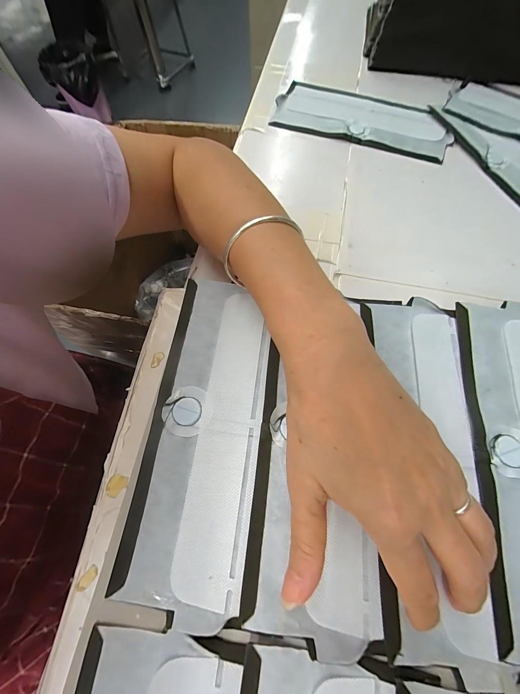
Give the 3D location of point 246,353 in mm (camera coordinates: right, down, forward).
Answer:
(-11, 5, 231)

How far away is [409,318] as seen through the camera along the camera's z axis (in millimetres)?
235

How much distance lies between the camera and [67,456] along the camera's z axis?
23.6 cm

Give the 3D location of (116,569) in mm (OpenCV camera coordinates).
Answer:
(-90, 141, 176)

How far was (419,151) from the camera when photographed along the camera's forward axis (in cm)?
35.3

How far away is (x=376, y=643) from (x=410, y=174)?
43.3cm

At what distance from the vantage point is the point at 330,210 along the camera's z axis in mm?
320

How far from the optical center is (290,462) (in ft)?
0.508

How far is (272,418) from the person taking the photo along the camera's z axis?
0.669ft

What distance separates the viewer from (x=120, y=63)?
1.537 m

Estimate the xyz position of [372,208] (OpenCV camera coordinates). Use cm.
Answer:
(12.7, -15.6, 31.5)

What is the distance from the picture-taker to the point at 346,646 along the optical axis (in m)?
0.159

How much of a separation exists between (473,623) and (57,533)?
30.1 cm

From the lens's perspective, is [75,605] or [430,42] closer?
[75,605]

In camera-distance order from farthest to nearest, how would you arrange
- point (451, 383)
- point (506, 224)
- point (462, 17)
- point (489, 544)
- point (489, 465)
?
1. point (462, 17)
2. point (506, 224)
3. point (451, 383)
4. point (489, 465)
5. point (489, 544)

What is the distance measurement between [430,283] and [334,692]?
0.316 meters

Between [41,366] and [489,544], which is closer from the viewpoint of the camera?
[489,544]

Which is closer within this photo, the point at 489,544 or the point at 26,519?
the point at 489,544

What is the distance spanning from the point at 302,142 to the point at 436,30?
0.236 meters

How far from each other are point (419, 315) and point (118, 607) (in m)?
0.296

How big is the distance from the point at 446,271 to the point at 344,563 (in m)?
0.279

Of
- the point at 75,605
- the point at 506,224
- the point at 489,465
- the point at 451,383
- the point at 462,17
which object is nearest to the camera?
the point at 75,605

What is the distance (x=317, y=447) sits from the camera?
145 mm
